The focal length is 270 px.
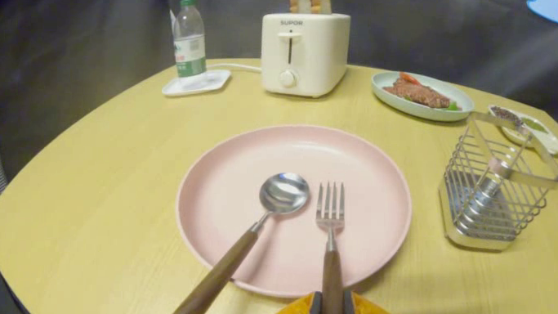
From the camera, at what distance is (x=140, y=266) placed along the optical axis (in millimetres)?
198

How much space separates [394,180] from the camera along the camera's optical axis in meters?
0.236

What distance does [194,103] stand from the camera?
0.470 m

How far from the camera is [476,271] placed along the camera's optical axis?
0.532 feet

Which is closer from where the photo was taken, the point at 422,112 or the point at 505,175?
the point at 505,175

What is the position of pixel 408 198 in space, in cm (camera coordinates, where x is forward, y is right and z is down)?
(20.6, 11.0, 3.9)

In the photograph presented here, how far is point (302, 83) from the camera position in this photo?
0.428 metres

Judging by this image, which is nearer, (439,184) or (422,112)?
(439,184)

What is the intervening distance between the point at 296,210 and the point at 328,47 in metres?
0.302

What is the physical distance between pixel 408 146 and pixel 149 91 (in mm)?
558

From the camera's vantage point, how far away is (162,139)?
37.2 centimetres

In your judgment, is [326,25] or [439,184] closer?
[439,184]

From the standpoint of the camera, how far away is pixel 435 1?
0.542m

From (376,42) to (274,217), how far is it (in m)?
0.719

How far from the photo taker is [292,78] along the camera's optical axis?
42.2 centimetres

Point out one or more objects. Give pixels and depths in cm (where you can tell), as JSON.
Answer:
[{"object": "fork", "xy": [330, 213], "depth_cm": 22.6}, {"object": "spoon", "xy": [272, 206], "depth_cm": 23.4}, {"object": "wire cutlery holder", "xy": [499, 192]}, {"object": "pink plate", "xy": [217, 172], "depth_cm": 27.7}, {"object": "small dish", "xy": [530, 123], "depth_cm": 38.7}, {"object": "white toaster", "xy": [305, 53], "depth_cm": 39.4}]

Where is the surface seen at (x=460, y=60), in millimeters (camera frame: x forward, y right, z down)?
(613, 507, -355)

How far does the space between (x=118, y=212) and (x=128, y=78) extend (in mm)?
794
